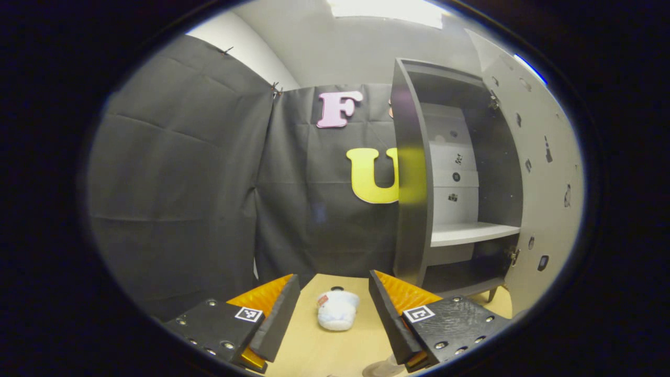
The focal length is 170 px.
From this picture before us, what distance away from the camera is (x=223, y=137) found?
687 mm

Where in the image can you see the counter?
(309,348)

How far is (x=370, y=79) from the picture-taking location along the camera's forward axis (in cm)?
214.6

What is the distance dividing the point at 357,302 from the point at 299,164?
2.681 feet

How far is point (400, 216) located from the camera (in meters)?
0.602

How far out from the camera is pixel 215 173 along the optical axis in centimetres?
65.2

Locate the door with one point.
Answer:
(547,173)

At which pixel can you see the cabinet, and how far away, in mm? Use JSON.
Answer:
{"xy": [410, 173], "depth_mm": 464}

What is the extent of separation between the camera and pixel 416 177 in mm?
402

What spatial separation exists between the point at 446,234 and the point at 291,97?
4.353 ft

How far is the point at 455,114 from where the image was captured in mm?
599

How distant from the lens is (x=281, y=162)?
3.098ft

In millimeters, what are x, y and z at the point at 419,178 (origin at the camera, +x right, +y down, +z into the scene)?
(217, -35, 383)

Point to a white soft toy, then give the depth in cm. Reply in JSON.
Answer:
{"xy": [337, 310], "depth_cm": 37.0}

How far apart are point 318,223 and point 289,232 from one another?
185mm

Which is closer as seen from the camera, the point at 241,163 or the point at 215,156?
the point at 215,156

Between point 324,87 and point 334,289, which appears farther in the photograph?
point 324,87

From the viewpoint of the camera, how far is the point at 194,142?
1.704ft

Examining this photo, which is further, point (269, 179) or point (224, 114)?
point (269, 179)

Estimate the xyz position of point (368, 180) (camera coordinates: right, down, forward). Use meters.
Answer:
(0.175, -0.059, 0.836)

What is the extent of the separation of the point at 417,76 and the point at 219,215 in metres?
1.078
